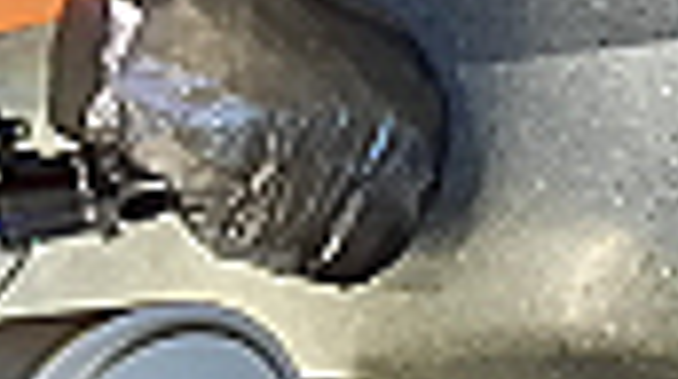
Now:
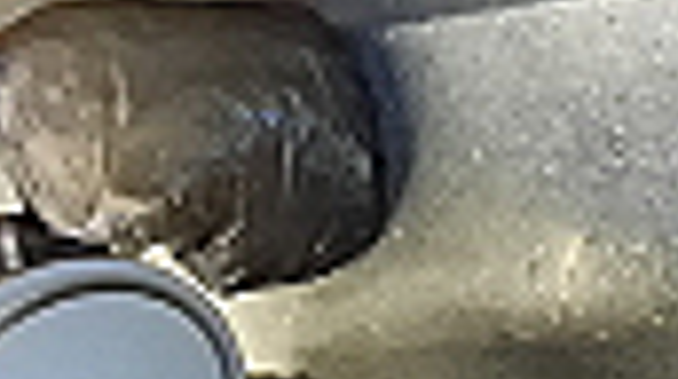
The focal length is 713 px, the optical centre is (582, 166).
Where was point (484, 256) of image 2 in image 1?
[547, 275]
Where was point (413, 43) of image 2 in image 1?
[484, 80]
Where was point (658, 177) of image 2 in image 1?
out of view
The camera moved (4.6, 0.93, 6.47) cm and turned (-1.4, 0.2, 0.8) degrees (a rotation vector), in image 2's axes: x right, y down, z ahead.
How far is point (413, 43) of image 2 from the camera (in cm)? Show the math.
Match in image 1: (484, 80)
Lens distortion: small
Corrected for the turn = (484, 80) rotated by (1.4, -0.2, -0.8) degrees = (480, 64)
Shift in x = 480 - 413 = 67 px
Pixels from centre = 480 - 582 = -102 px
Depth = (focal length · move right - pixels from centre · move ahead) / shift = (713 · 4.6 - (-102) · 6.47) / 67 = (3279.8 - (-659.94)) / 67 = 3939.74 / 67 = 58.8 cm
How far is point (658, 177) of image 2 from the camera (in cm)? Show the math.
Match in image 1: out of view, so can't triangulate
Depth ≈ 48.7 cm
